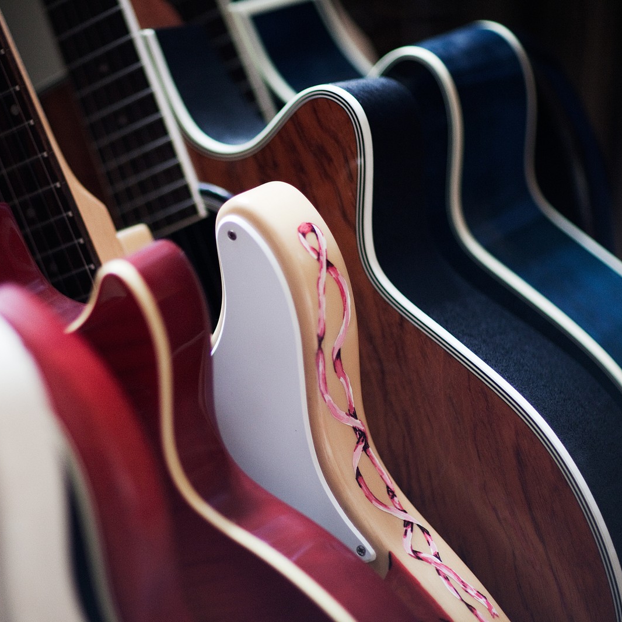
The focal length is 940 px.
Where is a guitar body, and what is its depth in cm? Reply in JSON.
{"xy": [430, 365], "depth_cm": 52.2}
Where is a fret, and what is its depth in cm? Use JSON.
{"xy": [129, 130], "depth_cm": 56.6}
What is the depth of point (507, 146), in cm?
64.3
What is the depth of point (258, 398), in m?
0.460
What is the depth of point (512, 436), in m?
0.502
